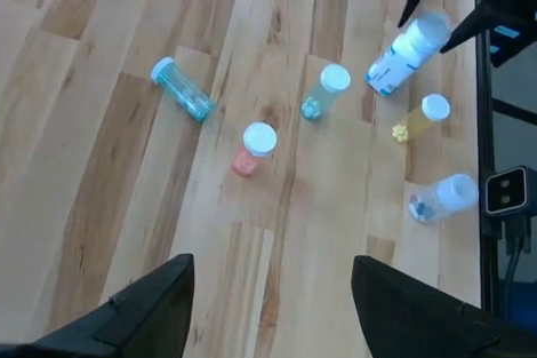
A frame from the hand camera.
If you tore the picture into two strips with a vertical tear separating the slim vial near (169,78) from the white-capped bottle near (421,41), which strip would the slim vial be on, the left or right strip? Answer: Left
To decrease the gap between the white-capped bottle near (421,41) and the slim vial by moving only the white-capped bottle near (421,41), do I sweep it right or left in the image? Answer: Left
